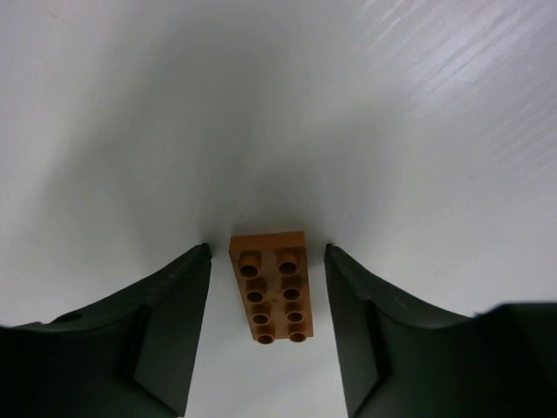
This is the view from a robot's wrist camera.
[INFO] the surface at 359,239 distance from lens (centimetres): 14.6
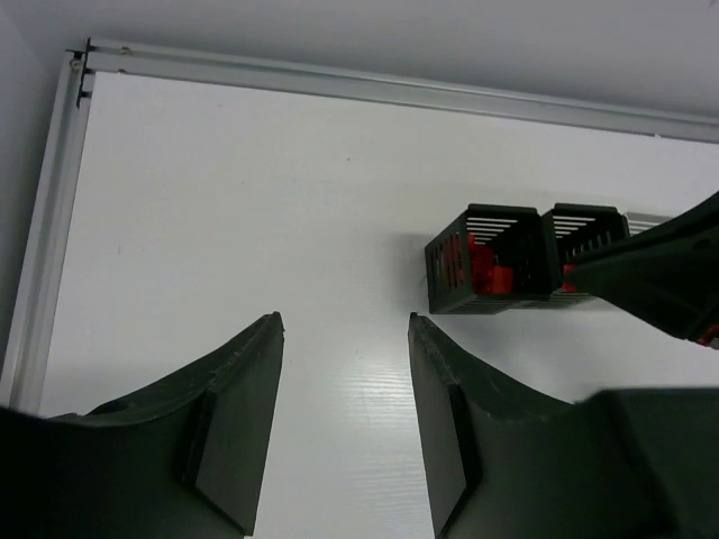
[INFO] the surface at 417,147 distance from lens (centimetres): 51.8
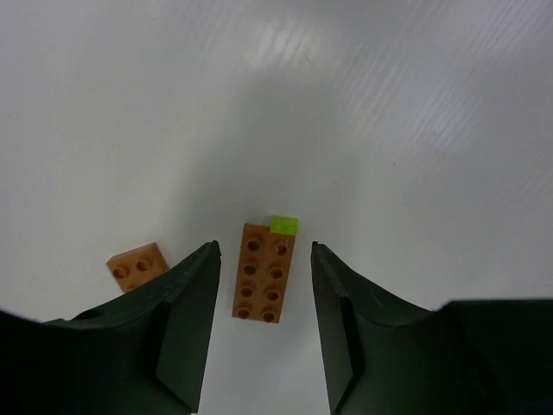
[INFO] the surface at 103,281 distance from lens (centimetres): 22.2
